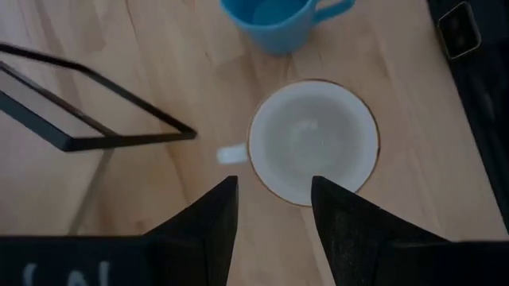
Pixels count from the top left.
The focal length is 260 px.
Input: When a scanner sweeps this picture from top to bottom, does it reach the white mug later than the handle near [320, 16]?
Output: yes
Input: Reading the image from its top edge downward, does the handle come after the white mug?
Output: no
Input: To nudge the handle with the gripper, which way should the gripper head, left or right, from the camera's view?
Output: right
